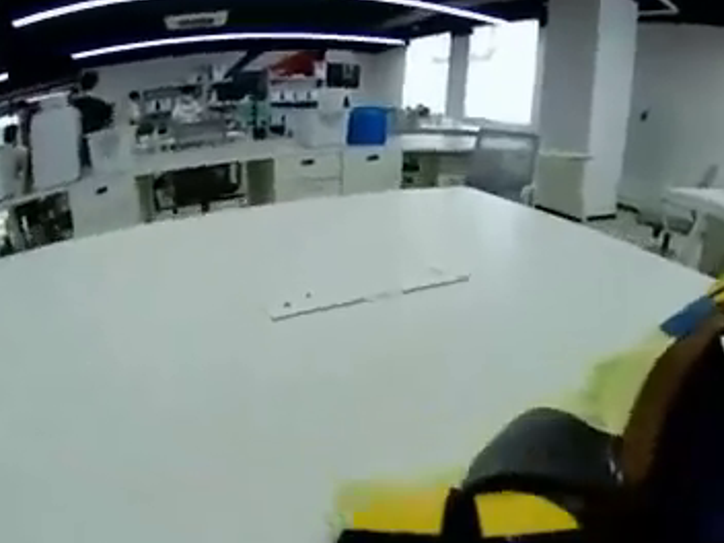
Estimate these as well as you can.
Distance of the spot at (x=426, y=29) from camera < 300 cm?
no
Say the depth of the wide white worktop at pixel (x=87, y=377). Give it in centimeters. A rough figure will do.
40 cm
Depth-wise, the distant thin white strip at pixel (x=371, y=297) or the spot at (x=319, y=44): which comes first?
the distant thin white strip at pixel (x=371, y=297)
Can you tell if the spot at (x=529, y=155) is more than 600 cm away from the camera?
no
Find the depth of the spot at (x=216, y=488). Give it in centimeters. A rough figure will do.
27 cm
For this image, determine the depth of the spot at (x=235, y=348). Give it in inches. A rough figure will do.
18 in
